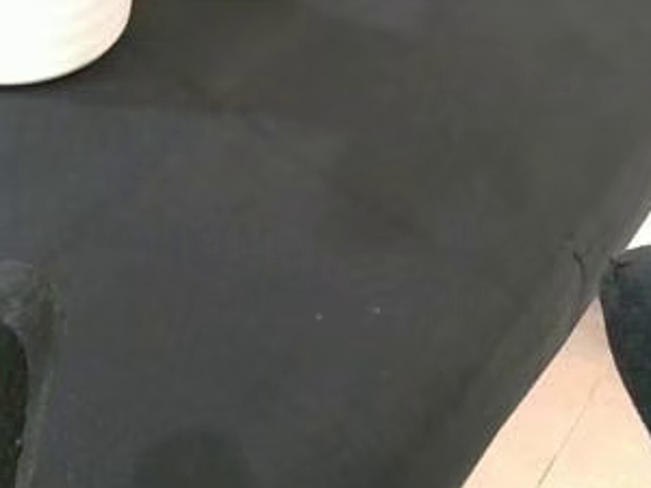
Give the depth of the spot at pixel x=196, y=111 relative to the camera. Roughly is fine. That's 224 mm.
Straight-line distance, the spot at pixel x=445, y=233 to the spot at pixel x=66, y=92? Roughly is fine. I'd say 101 mm.
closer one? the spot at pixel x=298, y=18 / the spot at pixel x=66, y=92 The spot at pixel x=66, y=92 is in front.
